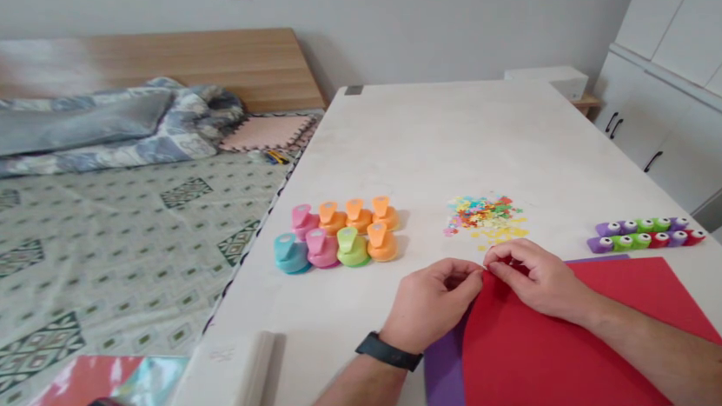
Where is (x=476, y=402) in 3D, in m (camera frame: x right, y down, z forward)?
(0.099, 0.255, 0.213)

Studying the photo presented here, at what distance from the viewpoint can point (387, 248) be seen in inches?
15.49

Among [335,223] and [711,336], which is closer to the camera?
[711,336]

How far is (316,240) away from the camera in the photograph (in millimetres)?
416

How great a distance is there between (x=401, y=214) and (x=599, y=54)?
1606 mm

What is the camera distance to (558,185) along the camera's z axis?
1.406 ft

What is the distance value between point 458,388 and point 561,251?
0.862ft

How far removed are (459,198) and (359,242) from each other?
19.9cm

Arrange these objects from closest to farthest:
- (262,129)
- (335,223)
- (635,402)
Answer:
1. (635,402)
2. (335,223)
3. (262,129)

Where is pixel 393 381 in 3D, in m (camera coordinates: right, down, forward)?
(0.021, 0.199, 0.215)

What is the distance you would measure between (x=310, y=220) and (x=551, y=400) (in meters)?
0.43

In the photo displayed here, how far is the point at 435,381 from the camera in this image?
24.7cm

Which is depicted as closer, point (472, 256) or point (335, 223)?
point (472, 256)

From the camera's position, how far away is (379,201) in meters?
0.45

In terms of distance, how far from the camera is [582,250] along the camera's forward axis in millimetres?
304

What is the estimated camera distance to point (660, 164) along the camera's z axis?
0.79m

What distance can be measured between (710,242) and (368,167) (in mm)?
635

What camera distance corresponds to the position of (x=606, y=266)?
0.27 m

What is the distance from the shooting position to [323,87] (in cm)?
153.5

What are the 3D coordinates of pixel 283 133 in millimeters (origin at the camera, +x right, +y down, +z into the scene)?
(-293, -381, 1457)

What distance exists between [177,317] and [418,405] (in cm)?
79.6

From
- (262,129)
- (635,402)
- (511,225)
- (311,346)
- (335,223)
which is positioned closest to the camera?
(635,402)
